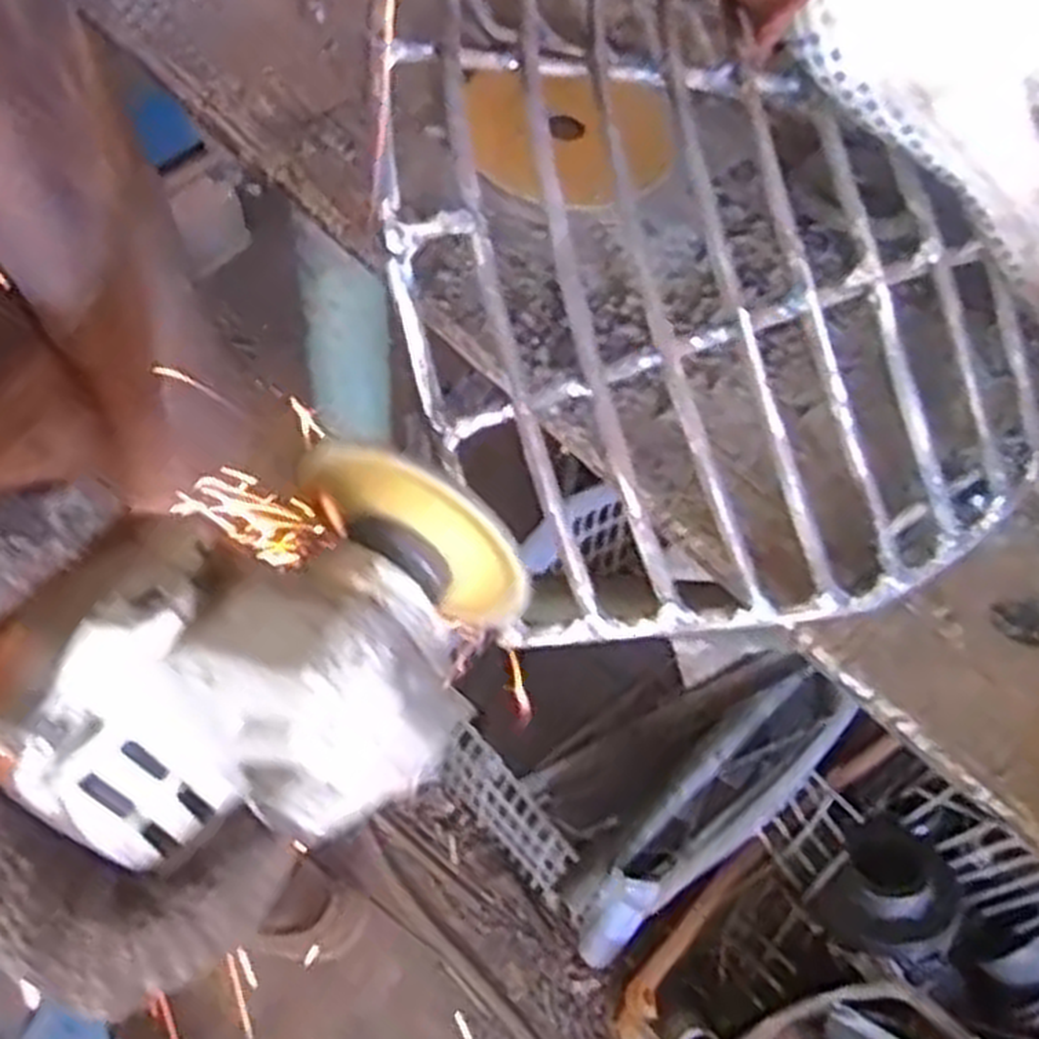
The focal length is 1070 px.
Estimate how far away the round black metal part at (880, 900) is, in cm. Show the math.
Edge pixels: (825, 884), (950, 948)
Physical span: about 12.7 cm
Apparent span = sqrt((950 - 825)^2 + (948 - 884)^2) = 140 px
Distance = focal length * physical span / apparent span = 1070 * 12.7 / 140 = 97.1 cm
